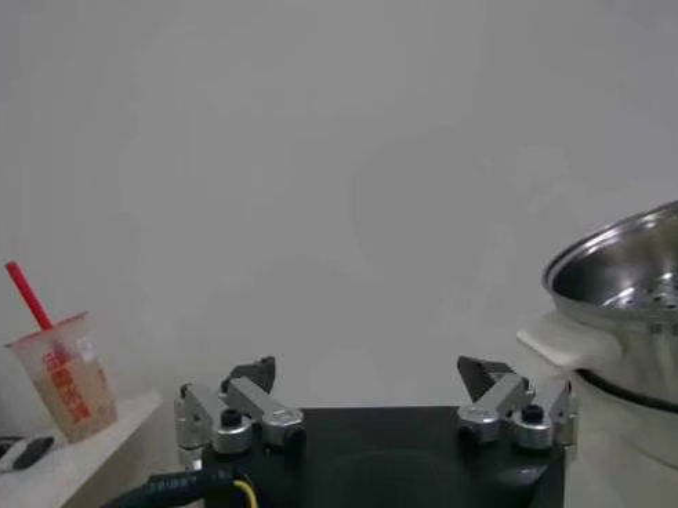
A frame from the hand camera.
The red straw at (29, 297) and the point at (236, 354) are 27.1 cm apart.
The front-to-back separation from the red straw at (29, 297) back to the point at (236, 354) is 12.3 cm.
In this image, the depth of the point at (62, 442) is roughly 55.6 cm.
The distance between the lens and the point at (101, 327) is 66.8 cm.
The Euclidean distance from the point at (460, 251) to the point at (235, 141) measures 35.0 cm.
The point at (101, 327) and the point at (84, 36) sit about 40.6 cm from each other.
The point at (235, 141) lies at roughly 62.9 cm from the camera.
